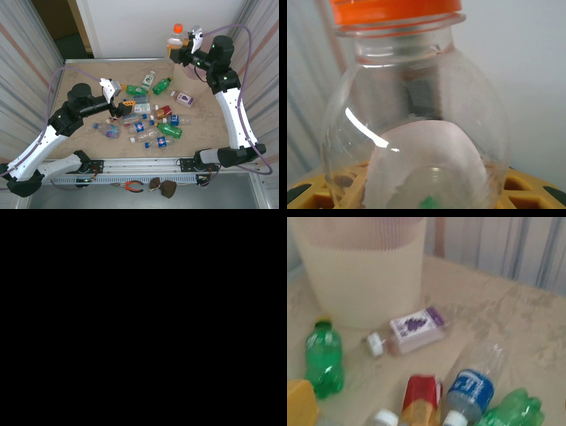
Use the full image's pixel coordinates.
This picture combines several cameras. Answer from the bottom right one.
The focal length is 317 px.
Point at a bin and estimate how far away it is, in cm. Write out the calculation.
Location: (353, 244)
Endpoints: (291, 230), (424, 238)
Span in the image = √((424 − 291)² + (238 − 230)²) = 133 px
Physical span ≈ 22.4 cm
Depth = focal length × physical span / span in the image = 317 × 22.4 / 133 = 53.4 cm
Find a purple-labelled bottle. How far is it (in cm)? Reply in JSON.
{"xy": [414, 329], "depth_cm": 58.5}
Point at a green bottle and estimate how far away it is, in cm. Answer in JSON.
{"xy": [324, 358], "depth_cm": 51.1}
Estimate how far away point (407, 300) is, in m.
0.632
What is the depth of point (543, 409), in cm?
50.7
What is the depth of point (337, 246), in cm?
51.6
